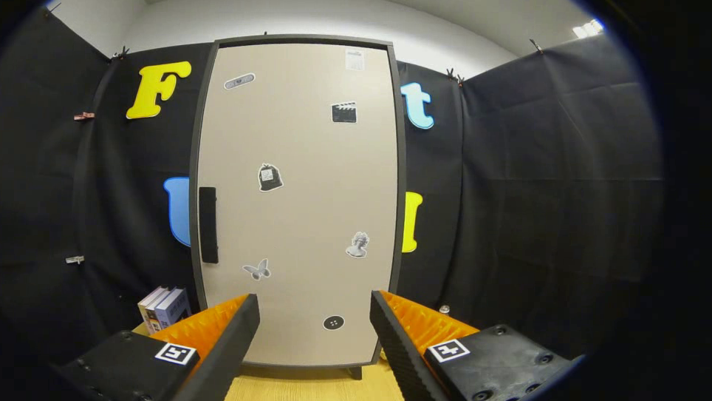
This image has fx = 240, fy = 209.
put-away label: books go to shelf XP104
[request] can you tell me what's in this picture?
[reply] a gripper with orange fingers faces a beige cabinet door with stickers on it, with black fabric, big yellow and blue letters and a few books around it.
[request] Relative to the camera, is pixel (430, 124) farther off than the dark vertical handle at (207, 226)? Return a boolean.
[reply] True
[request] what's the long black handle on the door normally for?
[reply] it's for pulling the door open and shut.
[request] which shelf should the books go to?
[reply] the books should go to shelf XP104.
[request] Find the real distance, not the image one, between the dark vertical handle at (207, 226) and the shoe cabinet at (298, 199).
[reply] 15.5 centimetres.
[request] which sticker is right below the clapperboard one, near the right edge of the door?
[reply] the statue bust sticker
